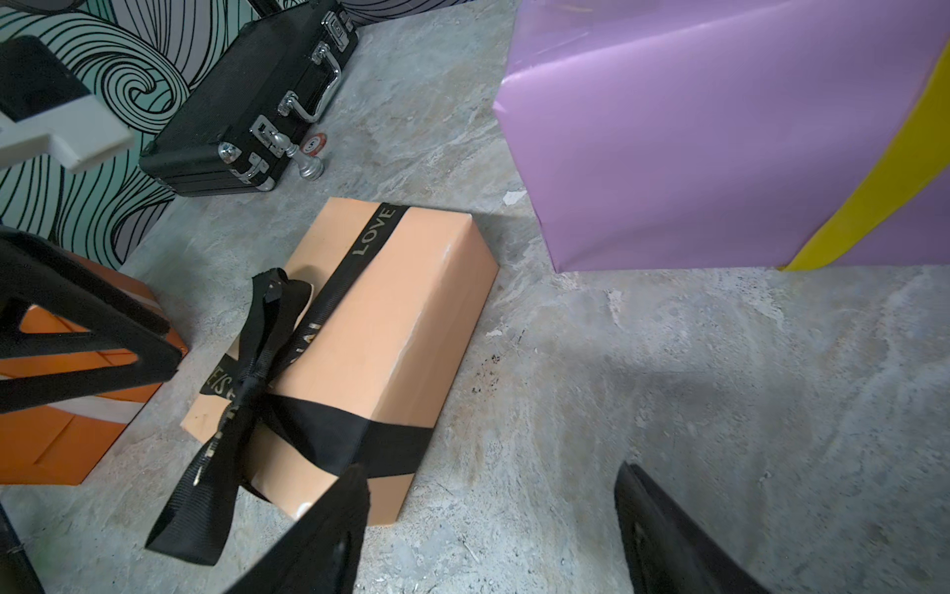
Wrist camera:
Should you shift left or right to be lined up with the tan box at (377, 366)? left
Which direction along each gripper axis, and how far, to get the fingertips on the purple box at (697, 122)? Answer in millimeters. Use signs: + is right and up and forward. [78, 86, 74]
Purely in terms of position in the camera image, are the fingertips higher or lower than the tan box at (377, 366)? lower
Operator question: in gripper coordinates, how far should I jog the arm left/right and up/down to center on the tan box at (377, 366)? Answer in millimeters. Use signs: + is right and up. [-57, -22]
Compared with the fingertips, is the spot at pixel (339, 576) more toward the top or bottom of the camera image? bottom
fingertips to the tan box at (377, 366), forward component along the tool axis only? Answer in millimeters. 77
